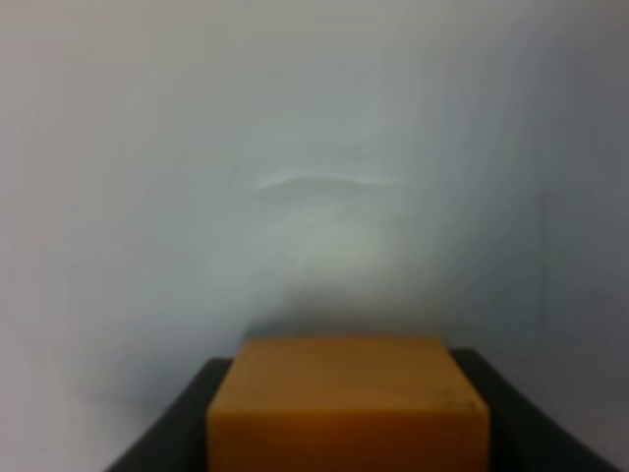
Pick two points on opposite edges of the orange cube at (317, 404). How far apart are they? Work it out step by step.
True size: about 4.5 cm
Edges: (211, 404), (485, 404)
Size in pixels = 485 - 211 = 274 px
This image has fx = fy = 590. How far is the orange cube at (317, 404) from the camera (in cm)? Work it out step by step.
Distance = focal length * true size / size in pixels = 590 * 4.5 / 274 = 9.7 cm
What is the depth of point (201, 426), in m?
0.098
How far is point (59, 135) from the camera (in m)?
0.129
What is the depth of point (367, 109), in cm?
11.5
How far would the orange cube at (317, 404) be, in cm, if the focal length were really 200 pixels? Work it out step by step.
Distance = focal length * true size / size in pixels = 200 * 4.5 / 274 = 3.3 cm
